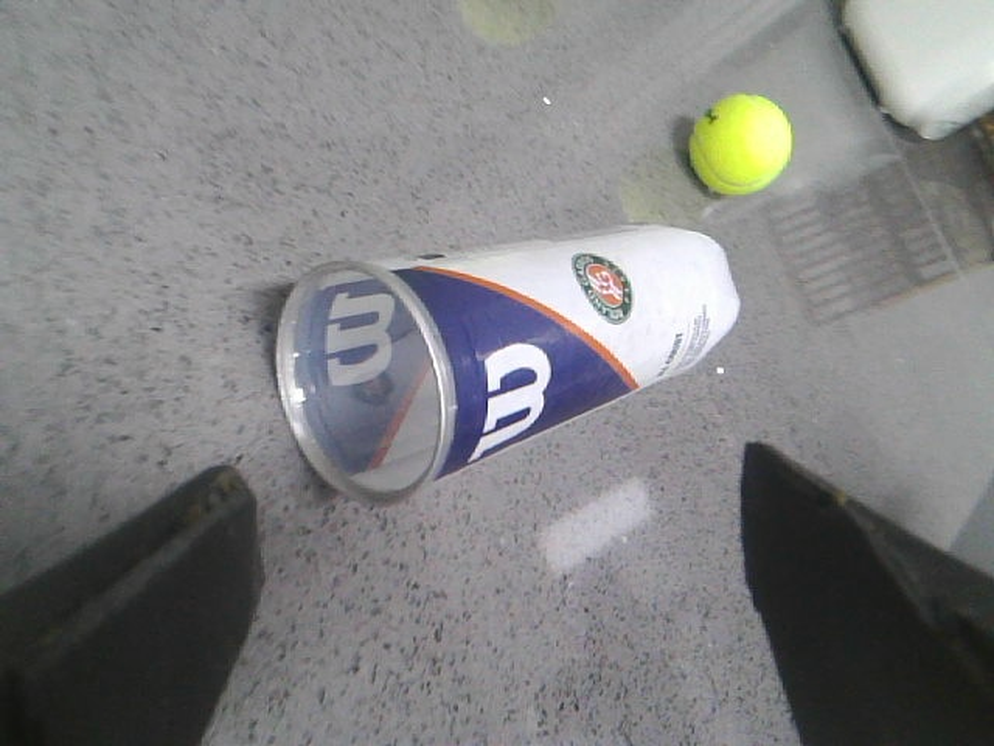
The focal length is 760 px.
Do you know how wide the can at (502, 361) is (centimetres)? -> That'd be about 6.5 centimetres.
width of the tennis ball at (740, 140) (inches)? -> I'd say 2.5 inches.
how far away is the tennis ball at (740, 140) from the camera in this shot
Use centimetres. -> 49.4 centimetres from the camera.
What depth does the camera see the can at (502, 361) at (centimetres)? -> 22.2 centimetres.
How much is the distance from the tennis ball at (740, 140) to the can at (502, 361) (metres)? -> Around 0.340 metres.
